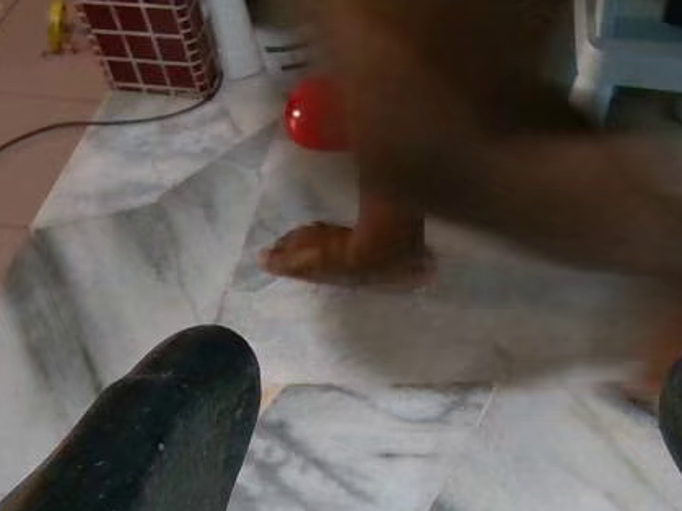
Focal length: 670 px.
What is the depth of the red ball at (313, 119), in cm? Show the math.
True size: about 11.8 cm
Opposite edges: (307, 79), (319, 150)
Size in pixels = sqrt((319 - 307)^2 + (150 - 79)^2) = 72 px
Distance = focal length * true size / size in pixels = 670 * 11.8 / 72 = 109.8 cm
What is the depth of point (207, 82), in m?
1.096
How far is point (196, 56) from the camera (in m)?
1.048
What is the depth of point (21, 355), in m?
0.850
